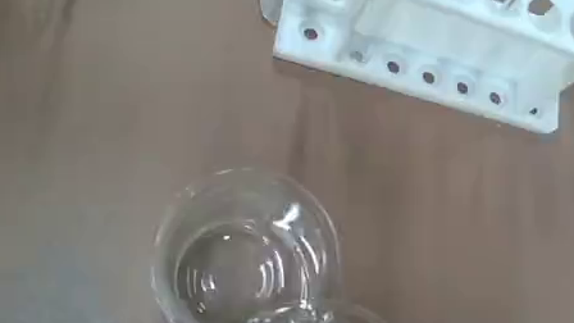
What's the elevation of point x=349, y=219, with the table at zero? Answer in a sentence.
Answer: Its height is 0.0 inches.
